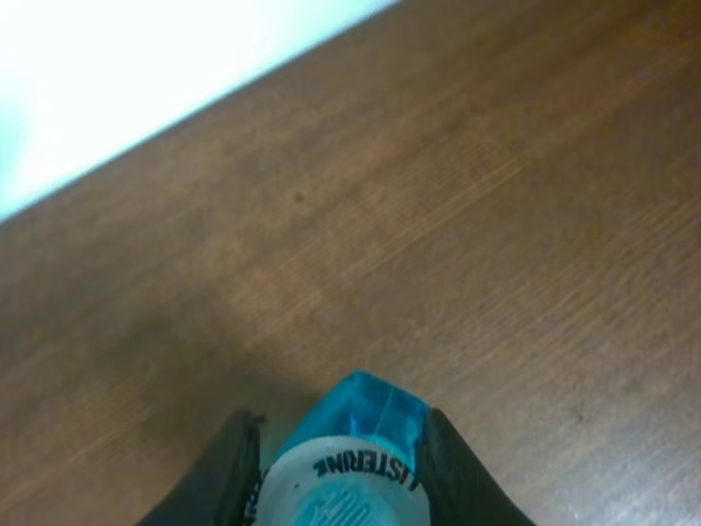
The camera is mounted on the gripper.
Q: As seen in the photo, which lies farther from the camera: the surface at x=650, y=352 or the surface at x=289, y=466?
A: The surface at x=650, y=352
Q: Estimate the distance between the camera and the surface at x=414, y=290.
A: 26.4 cm
Q: Depth reading at the surface at x=636, y=265?
A: 27.0 cm
Q: If I'm looking through this camera, how far away is the surface at x=633, y=69?
A: 31.2 cm
Q: what is distance of the surface at x=412, y=138 to the camera
A: 29.4 cm
Q: Compute the norm of the vector from the surface at x=289, y=466 to the surface at x=412, y=138.
A: 24.6 cm
Q: Distance from the surface at x=414, y=290 to the surface at x=636, y=265?
A: 12.7 cm
Q: depth from camera for the surface at x=308, y=228
A: 27.4 cm
